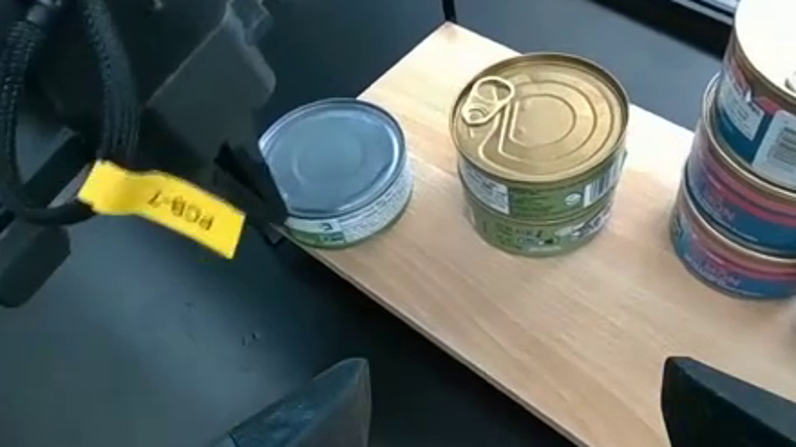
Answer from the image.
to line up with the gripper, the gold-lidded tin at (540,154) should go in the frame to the left.
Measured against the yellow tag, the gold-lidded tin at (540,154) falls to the right in the image.
